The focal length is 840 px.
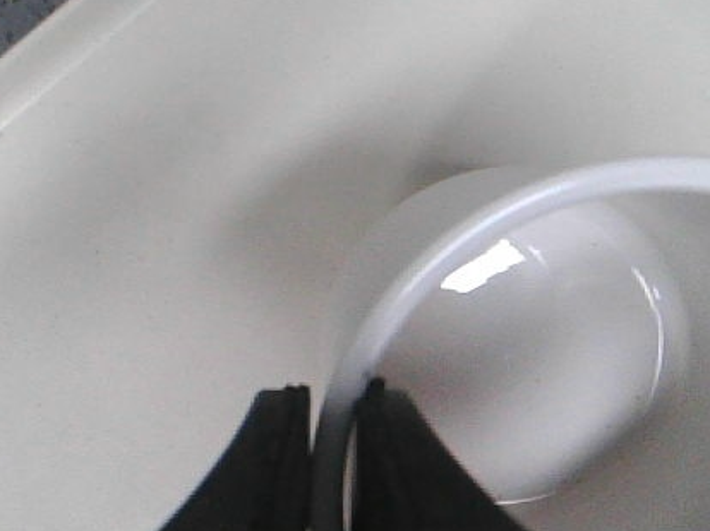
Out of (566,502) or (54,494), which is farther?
(54,494)

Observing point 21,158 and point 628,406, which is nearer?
point 628,406

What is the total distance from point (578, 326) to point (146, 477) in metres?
0.114

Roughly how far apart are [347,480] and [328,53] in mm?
135

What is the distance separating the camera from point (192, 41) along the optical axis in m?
0.217

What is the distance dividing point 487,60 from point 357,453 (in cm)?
14.0

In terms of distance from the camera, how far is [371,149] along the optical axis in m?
0.219

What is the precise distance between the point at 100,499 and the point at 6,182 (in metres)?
0.085

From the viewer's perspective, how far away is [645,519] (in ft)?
0.565

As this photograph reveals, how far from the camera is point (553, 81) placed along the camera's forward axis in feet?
0.727

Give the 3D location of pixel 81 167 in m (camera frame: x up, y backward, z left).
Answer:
(0.025, -0.215, 0.071)

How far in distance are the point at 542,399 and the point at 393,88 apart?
88mm

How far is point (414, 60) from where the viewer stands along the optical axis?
220mm

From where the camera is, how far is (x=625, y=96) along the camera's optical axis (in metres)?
0.222

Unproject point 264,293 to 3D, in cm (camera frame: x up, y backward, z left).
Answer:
(-0.7, -21.7, 2.3)

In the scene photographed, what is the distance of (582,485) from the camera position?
0.615ft

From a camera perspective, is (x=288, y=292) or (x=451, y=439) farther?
(x=288, y=292)

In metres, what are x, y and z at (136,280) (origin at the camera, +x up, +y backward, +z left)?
(-0.004, -0.216, 0.056)

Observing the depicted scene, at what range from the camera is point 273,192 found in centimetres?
21.8

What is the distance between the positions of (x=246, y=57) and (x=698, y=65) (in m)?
0.118

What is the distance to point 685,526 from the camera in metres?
0.165

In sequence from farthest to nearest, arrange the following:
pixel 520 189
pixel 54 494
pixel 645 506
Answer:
pixel 54 494 > pixel 645 506 > pixel 520 189

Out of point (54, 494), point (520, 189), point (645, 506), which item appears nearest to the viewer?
point (520, 189)
